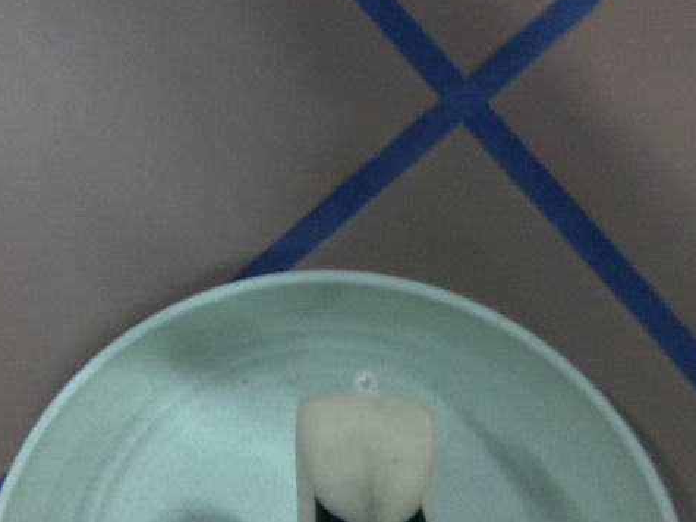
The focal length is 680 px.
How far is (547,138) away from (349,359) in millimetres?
92

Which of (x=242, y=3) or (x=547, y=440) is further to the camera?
(x=242, y=3)

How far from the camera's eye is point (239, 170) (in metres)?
0.21

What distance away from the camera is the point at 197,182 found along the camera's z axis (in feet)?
0.70

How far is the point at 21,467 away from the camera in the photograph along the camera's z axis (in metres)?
0.18

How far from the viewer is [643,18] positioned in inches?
8.50

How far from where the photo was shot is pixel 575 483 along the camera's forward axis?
197 millimetres

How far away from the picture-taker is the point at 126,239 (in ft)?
0.70

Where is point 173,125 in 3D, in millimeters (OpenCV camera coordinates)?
(-56, -43, 216)

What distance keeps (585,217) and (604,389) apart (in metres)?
0.05

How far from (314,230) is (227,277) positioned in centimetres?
3.1

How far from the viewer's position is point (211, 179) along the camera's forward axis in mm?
215

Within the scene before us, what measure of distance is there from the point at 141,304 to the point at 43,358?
3.6 centimetres

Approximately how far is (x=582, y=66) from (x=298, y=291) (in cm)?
11.3

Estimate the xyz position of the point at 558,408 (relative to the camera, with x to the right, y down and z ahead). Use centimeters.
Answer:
(5.9, 4.1, 19.1)

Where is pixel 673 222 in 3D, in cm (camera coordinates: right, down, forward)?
(9.9, -1.2, 21.2)

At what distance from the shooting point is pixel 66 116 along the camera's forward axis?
0.22 meters

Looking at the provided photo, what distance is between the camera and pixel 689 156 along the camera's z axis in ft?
0.70
